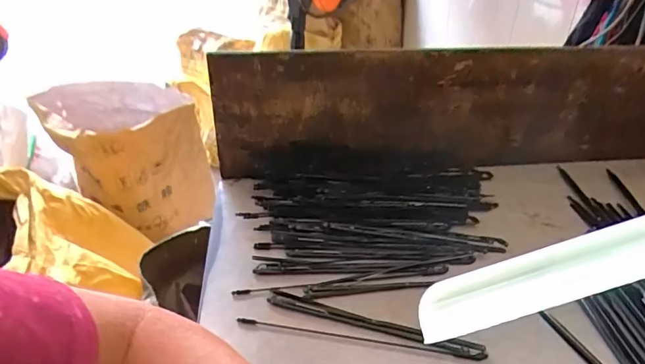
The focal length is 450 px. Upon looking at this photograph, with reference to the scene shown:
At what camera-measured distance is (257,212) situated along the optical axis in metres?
0.49

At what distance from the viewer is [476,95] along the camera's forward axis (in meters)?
0.53

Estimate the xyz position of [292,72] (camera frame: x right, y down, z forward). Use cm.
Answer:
(-3.3, -12.0, 49.7)

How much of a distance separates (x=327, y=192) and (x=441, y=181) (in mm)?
136

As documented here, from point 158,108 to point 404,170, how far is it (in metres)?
0.78

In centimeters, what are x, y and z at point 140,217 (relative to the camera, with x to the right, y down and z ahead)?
(-42.9, 8.3, 106.2)

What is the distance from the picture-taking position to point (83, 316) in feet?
0.85

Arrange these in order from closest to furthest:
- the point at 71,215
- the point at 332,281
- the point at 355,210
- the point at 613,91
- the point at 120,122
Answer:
the point at 332,281 < the point at 355,210 < the point at 613,91 < the point at 71,215 < the point at 120,122

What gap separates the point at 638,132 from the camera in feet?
1.90

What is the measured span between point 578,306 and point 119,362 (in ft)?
1.19

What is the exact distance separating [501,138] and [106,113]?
38.14 inches

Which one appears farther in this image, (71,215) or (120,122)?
(120,122)

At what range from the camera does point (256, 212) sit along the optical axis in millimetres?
490

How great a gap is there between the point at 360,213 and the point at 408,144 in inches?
5.87

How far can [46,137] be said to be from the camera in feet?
3.60

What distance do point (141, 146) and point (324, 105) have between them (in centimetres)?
61.4

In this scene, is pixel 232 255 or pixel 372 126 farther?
pixel 372 126

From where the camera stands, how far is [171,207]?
1.12 metres

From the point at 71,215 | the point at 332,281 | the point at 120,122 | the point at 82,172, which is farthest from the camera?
the point at 120,122

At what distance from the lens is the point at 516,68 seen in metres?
0.50

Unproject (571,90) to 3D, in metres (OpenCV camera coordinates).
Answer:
(0.291, -0.107, 0.526)

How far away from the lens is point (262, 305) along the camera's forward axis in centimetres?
39.9

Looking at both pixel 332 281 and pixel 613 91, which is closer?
pixel 332 281
